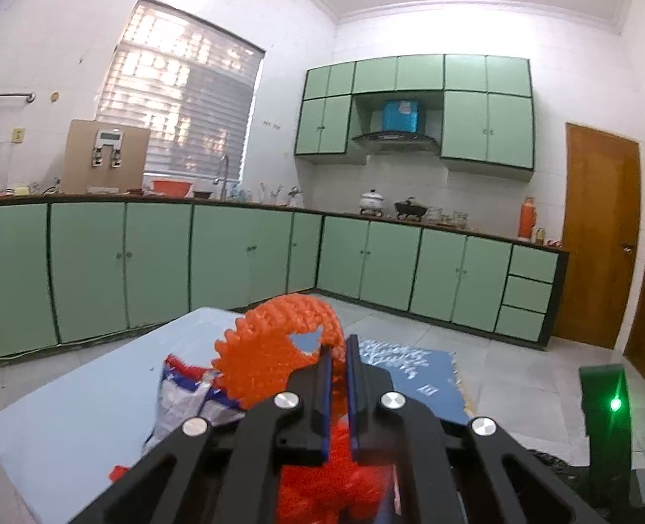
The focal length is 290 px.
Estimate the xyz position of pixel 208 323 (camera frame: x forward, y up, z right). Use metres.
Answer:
(0.560, -0.124, -0.235)

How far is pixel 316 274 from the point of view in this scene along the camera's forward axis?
9.319 ft

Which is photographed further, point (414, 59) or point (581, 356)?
point (414, 59)

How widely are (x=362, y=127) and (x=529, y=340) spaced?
8.379 feet

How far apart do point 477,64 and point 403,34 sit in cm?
126.0

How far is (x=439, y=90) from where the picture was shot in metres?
2.12

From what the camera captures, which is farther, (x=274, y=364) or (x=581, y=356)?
(x=581, y=356)

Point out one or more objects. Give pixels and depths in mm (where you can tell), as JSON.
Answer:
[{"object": "orange foam net sleeve", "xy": [270, 346]}, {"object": "red-white-blue wrapper", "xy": [188, 398], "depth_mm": 199}, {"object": "lit LED", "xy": [616, 406]}]

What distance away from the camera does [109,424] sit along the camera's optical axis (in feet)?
0.75

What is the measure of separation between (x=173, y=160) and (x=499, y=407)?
2615mm

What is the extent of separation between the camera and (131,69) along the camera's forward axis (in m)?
1.41

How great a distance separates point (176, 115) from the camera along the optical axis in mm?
1859

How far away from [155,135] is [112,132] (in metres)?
0.55

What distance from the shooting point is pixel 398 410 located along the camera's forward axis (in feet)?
0.22

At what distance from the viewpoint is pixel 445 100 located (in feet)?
6.89

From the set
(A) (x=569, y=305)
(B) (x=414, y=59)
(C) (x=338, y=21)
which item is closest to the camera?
(A) (x=569, y=305)

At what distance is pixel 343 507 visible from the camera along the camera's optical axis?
159 millimetres

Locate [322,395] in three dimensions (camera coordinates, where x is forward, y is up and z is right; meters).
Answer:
(0.081, -0.039, 0.000)
